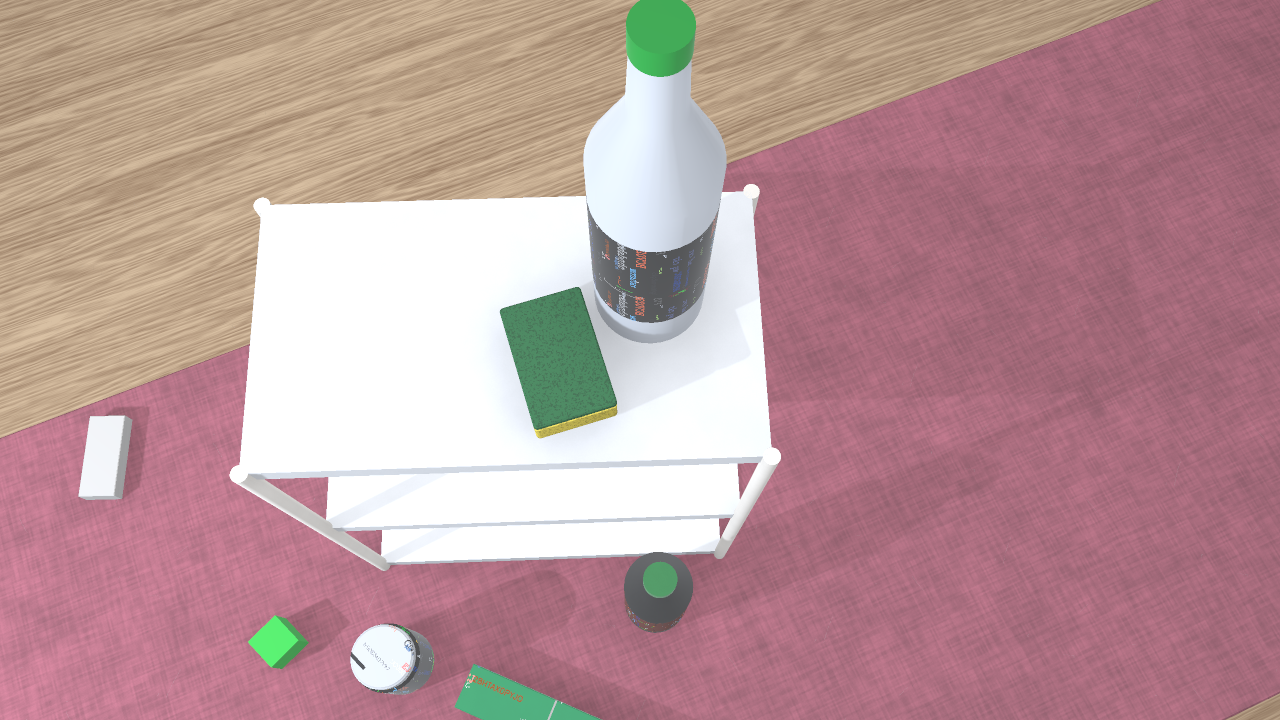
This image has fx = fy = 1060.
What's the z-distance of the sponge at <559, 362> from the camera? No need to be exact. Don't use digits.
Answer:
Sixty-nine centimetres
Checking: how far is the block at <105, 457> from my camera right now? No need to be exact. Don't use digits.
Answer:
One hundred twelve centimetres
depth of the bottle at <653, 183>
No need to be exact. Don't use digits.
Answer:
Fifty-three centimetres
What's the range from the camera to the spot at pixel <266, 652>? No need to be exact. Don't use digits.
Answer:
One hundred five centimetres
